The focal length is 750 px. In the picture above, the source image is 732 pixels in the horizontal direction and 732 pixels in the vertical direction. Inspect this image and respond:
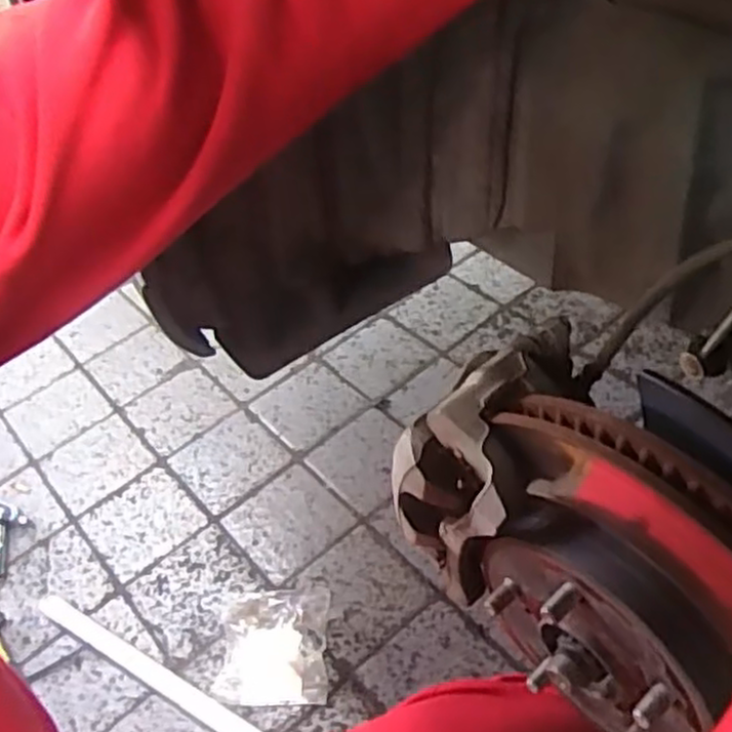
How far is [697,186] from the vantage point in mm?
623

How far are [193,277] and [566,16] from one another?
1.233 feet

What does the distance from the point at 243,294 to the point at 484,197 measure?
0.815 feet

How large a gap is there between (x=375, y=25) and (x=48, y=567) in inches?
37.66

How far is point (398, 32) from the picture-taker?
0.278 m

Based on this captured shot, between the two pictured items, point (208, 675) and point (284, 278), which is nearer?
point (284, 278)

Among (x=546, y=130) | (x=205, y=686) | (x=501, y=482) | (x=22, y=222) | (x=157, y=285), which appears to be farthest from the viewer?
(x=205, y=686)

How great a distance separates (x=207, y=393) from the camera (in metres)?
1.233

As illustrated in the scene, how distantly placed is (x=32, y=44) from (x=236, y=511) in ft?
2.864

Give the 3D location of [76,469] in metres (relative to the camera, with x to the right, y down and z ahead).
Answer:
(-0.442, 0.157, 1.142)

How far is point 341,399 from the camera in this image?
1.210m

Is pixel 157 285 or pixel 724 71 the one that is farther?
pixel 157 285

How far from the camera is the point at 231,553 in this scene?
1019 millimetres

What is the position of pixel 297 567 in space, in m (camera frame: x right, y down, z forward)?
(-0.091, 0.269, 0.999)

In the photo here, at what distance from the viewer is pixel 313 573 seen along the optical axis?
0.986m

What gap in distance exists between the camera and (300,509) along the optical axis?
1067 millimetres

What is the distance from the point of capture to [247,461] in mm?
1132

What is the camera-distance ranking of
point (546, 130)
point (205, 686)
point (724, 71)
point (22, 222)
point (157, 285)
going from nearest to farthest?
point (22, 222) → point (724, 71) → point (157, 285) → point (546, 130) → point (205, 686)

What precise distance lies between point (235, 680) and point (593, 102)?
2.430ft

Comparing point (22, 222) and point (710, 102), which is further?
point (710, 102)

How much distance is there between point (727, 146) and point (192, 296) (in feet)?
1.482

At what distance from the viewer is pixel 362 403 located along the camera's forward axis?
119.8cm

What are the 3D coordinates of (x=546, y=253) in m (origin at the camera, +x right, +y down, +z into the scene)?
(0.187, -0.116, 0.775)
